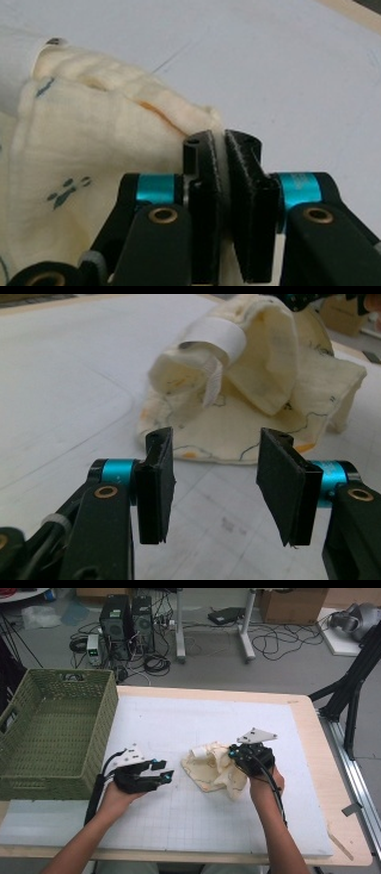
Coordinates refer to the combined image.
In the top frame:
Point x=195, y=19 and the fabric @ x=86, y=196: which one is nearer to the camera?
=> The fabric @ x=86, y=196.
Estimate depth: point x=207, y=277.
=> Approximately 8.3 cm.
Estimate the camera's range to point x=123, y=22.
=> Approximately 26.4 cm.
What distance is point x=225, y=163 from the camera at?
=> Approximately 11.6 cm.
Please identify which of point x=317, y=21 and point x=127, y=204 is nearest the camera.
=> Point x=127, y=204.
